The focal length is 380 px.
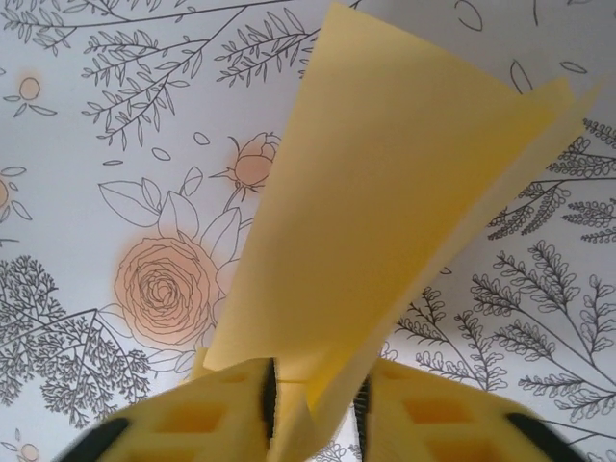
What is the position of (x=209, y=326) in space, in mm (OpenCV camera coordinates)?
(-35, 33, 130)

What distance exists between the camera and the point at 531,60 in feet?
0.35

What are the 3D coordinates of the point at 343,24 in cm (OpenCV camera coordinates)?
(1.0, -6.3, 11.4)

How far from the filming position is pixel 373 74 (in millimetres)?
110

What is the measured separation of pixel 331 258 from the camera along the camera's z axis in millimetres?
114

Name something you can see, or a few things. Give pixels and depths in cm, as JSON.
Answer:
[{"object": "raised paper plane", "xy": [385, 212], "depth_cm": 11.0}]

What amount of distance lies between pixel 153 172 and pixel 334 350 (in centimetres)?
8.5

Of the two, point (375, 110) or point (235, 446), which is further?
point (375, 110)

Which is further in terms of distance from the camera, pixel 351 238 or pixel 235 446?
pixel 351 238

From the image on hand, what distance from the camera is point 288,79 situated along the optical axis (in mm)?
119

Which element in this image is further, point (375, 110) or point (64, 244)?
point (64, 244)

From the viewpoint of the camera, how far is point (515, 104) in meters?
0.10

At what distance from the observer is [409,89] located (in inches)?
4.24

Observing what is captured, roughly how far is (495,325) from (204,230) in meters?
0.10

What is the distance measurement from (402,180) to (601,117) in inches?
2.28

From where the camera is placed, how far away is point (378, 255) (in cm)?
11.1

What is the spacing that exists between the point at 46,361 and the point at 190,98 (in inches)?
4.49

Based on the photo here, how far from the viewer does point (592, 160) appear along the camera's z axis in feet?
0.35
